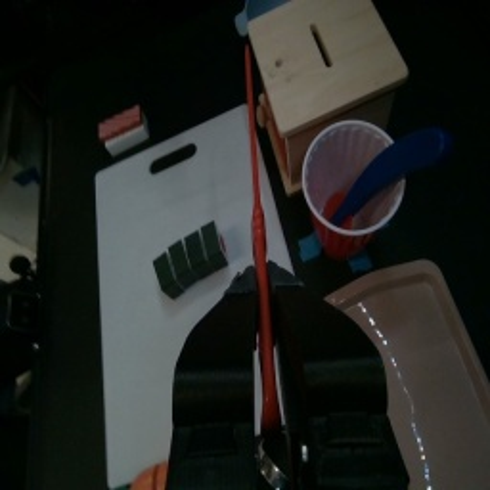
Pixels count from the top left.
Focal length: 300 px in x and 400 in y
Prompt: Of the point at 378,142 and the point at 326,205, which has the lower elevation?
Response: the point at 326,205

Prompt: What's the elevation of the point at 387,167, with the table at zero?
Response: 112 mm

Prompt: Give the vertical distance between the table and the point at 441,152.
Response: 153 mm

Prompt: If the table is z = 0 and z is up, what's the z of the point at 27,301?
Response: 24 mm

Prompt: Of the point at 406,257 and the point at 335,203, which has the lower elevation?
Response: the point at 406,257

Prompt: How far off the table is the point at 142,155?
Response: 0 mm

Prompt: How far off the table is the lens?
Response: 369 mm

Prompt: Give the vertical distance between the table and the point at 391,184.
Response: 96 mm

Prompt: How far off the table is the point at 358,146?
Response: 86 mm

